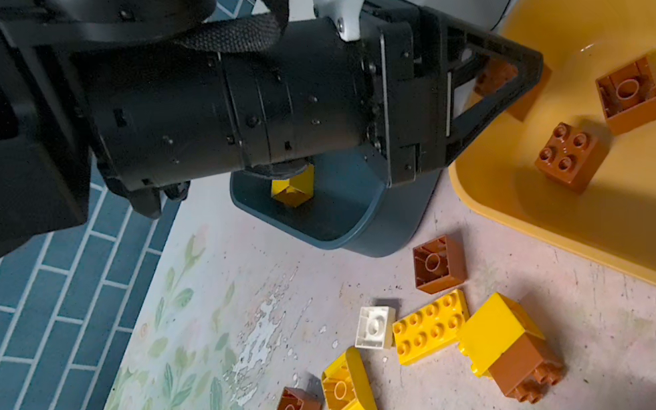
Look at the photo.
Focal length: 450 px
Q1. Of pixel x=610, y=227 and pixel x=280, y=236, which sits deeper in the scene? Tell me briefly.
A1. Pixel x=280, y=236 is further.

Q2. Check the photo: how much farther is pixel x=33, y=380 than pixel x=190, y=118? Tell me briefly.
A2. 57.2 cm more distance.

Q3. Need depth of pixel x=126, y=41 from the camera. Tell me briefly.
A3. I'd estimate 15.9 cm.

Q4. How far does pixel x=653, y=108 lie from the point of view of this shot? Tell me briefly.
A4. Pixel x=653, y=108 sits about 24.3 cm away.

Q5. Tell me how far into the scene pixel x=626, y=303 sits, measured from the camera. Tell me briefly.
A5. It's about 23.1 cm away.

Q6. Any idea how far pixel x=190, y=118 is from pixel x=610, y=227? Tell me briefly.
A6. I get 23.5 cm.

